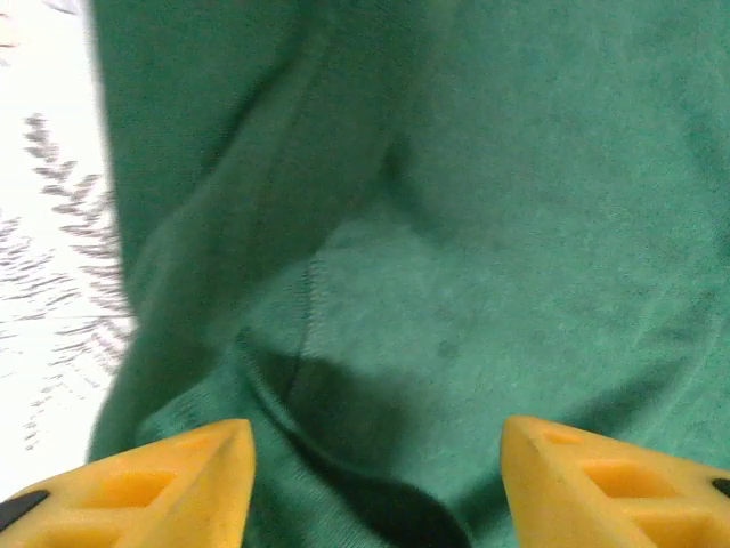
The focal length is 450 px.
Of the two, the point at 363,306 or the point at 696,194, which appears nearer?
the point at 363,306

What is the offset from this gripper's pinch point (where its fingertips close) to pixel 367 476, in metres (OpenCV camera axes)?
(-0.002, 0.028, 0.043)

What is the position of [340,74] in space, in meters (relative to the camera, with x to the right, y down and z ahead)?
(-0.008, -0.054, 0.119)

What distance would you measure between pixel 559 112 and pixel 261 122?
0.094m

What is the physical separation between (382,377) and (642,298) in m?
0.103

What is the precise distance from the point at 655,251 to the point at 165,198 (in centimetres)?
16.6

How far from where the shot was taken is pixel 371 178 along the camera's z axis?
12.9 cm

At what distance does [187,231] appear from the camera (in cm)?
11.0

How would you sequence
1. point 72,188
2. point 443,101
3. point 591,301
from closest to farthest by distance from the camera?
point 72,188 < point 443,101 < point 591,301

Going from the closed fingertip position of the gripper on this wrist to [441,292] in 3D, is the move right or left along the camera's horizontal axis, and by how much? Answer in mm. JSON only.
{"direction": "right", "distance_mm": 22}

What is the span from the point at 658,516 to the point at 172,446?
75mm

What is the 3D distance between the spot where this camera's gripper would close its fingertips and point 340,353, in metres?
0.047

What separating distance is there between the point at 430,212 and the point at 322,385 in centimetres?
6.3

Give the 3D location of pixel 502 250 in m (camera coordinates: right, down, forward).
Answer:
(0.044, -0.008, 0.146)

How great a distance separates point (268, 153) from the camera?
0.376 ft

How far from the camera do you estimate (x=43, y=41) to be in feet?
0.345

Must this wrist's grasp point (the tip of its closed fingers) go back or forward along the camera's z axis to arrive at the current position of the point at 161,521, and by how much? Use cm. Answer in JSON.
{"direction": "back", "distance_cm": 3.7}

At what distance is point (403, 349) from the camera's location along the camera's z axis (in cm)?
14.3

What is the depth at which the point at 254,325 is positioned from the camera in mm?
128

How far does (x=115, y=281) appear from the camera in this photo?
118 mm

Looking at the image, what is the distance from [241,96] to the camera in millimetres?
116

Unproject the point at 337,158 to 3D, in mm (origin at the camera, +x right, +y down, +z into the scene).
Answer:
(-9, -32, 122)

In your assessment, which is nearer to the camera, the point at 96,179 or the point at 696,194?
the point at 96,179

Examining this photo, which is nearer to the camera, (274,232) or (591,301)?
(274,232)

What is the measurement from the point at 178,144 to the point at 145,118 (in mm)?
10

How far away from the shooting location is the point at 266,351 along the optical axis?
131 millimetres

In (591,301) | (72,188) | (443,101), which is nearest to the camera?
(72,188)
